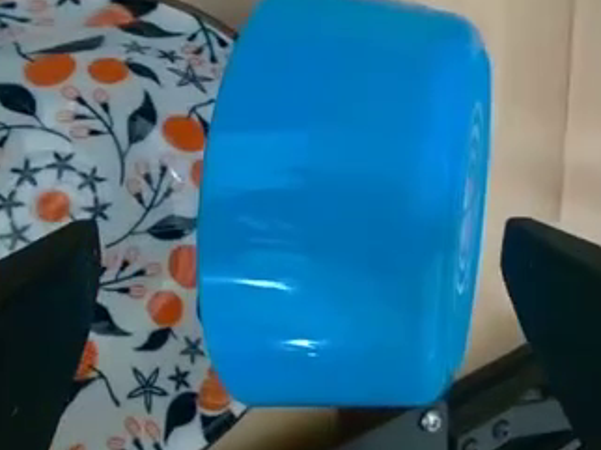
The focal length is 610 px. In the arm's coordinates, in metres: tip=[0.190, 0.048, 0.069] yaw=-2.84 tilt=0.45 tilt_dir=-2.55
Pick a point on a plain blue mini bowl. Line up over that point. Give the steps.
Plain blue mini bowl: at (342, 208)
Spot straight below the gripper: (296, 242)
Gap right in the picture ~ 0.008 m
Gap up in the picture ~ 0.006 m
Picture right, in the arm's axes = (cos(yaw), sin(yaw)) = (cos(-2.84), sin(-2.84)) = (-0.955, -0.297)
Picture up, in the arm's axes = (-sin(yaw), cos(yaw)) = (0.297, -0.955)
Move = gap right * picture right + gap up * picture up = 0.008 * (-0.955, -0.297) + 0.006 * (0.297, -0.955) = (-0.006, -0.008) m
Goal = tip + move = (0.190, 0.048) + (-0.006, -0.008) = (0.184, 0.040) m
Length of the move = sqrt((-0.006)**2 + (-0.008)**2) = 0.010 m
Lined up already (within 0.02 m)? 0.010 < 0.02, so yes
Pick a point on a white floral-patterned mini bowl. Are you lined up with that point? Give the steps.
White floral-patterned mini bowl: at (10, 124)
Spot straight below the gripper: (296, 242)
Gap right in the picture ~ -0.045 m
Gap up in the picture ~ 0.014 m
Picture right, in the arm's axes = (cos(yaw), sin(yaw)) = (cos(-2.84), sin(-2.84)) = (-0.955, -0.297)
Picture up, in the arm's axes = (-sin(yaw), cos(yaw)) = (0.297, -0.955)
Move = gap right * picture right + gap up * picture up = -0.045 * (-0.955, -0.297) + 0.014 * (0.297, -0.955) = (0.047, 0.000) m
Goal = tip + move = (0.190, 0.048) + (0.047, 0.000) = (0.237, 0.048) m
Length of the move = sqrt(0.047**2 + 0.000**2) = 0.047 m
Lined up (within 0.02 m)? 0.047 >= 0.02, so no
